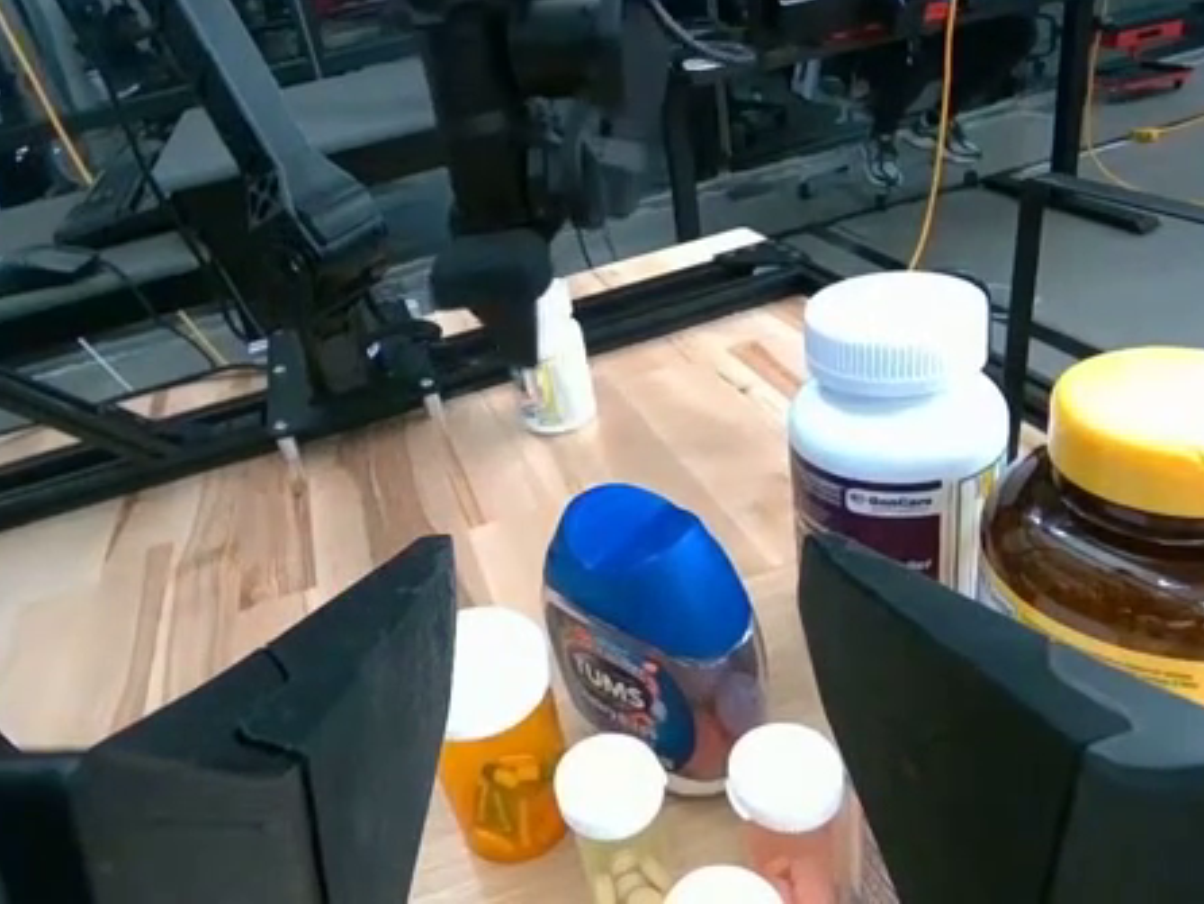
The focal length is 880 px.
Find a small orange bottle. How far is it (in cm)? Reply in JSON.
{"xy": [500, 740], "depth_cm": 23.3}
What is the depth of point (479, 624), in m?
0.259
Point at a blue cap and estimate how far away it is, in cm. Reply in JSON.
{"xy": [643, 581], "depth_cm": 23.1}
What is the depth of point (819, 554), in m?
0.100
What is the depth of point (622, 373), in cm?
62.7
